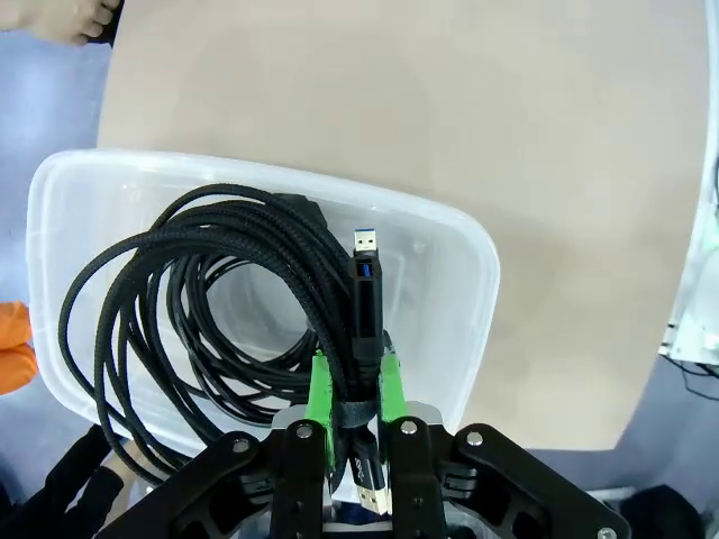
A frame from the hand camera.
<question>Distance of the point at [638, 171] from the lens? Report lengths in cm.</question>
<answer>30.1 cm</answer>
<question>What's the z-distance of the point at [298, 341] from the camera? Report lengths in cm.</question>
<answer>35.4 cm</answer>
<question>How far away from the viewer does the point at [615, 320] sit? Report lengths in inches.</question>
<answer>13.2 in</answer>
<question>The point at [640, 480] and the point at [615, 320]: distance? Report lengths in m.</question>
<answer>1.838 m</answer>
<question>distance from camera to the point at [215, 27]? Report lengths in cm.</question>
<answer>29.7 cm</answer>
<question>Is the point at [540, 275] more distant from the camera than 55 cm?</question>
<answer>no</answer>
